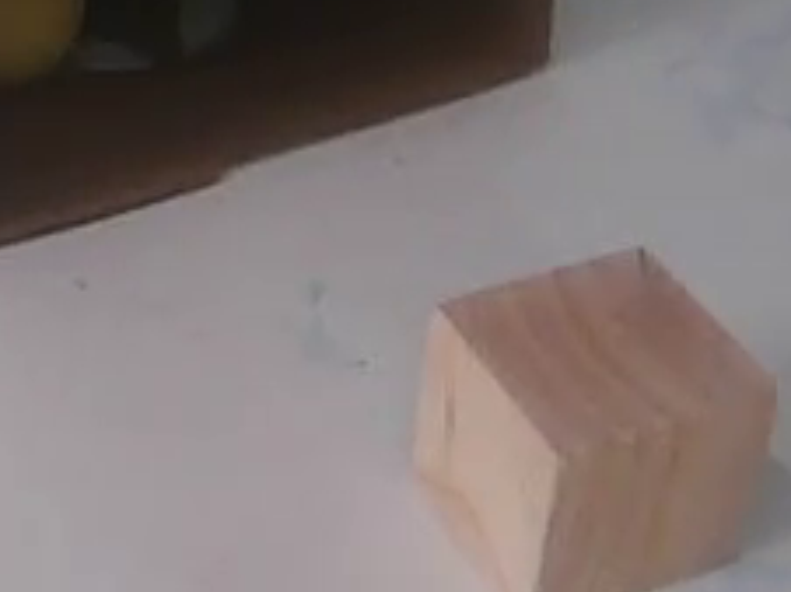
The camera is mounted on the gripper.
The estimated width of the cube at [593, 415] is 8.9 centimeters.
